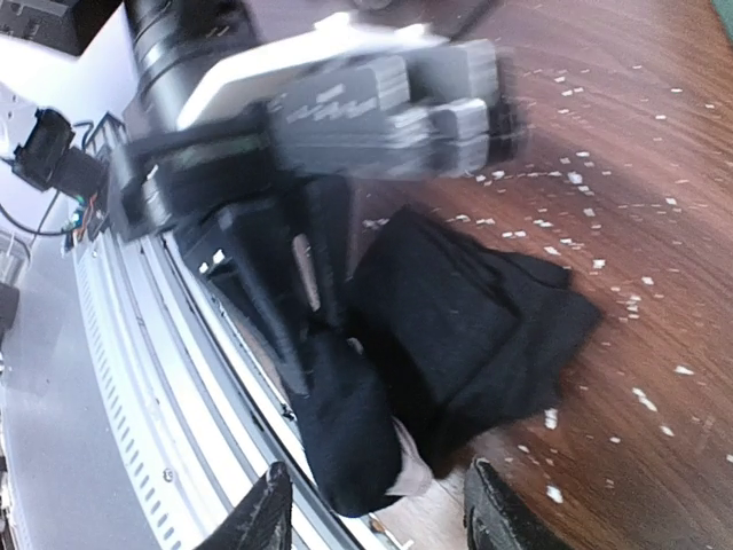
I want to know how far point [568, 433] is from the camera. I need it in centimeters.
about 13.6 centimeters

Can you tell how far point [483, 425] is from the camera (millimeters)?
about 142 millimeters

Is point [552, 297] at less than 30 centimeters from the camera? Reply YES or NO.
YES

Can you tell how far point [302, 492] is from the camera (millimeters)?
about 185 millimeters

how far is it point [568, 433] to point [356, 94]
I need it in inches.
about 5.8 inches

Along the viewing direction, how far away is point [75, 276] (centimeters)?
about 37.7 centimeters

